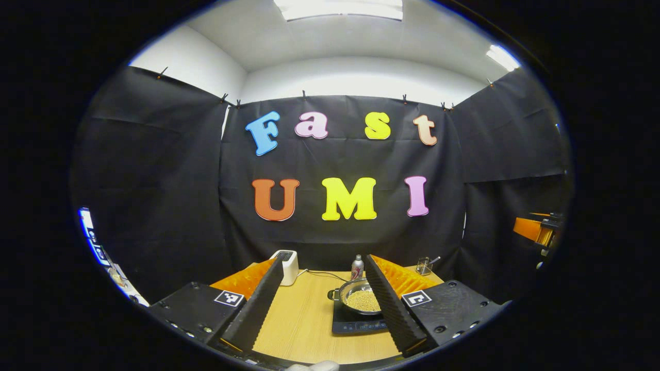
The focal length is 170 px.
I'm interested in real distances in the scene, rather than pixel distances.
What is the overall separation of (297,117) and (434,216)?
1162 mm

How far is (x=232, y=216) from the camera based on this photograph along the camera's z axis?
93.2cm

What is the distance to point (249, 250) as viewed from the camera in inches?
36.75

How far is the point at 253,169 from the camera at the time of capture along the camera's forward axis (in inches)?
38.02

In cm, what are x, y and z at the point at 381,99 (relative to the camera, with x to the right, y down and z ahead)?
(38.4, -72.7, 99.1)

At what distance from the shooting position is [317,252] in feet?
3.059

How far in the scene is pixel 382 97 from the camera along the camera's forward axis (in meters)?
1.006

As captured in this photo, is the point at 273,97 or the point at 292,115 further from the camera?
the point at 273,97

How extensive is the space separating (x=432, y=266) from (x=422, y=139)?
3.259 ft

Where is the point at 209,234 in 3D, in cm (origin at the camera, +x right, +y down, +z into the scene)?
(-73.0, 32.4, 78.1)

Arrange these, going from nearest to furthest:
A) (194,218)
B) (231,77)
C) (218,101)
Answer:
(194,218) → (218,101) → (231,77)

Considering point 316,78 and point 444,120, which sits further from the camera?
point 316,78

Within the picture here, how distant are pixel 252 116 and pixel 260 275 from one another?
1.211 metres

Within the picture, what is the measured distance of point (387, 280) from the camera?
0.094 m

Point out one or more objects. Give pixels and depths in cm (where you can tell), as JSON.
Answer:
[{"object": "utensil holder", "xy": [424, 266], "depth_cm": 65.1}, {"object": "steel pot", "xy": [361, 299], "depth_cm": 47.5}, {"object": "small bottle", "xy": [356, 267], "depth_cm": 67.4}, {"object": "black induction cooktop", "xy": [356, 324]}, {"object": "white toaster", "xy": [286, 265], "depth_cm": 64.7}]

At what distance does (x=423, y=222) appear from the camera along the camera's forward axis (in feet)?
3.038

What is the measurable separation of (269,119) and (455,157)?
1.310 m

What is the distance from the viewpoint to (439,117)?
0.929m
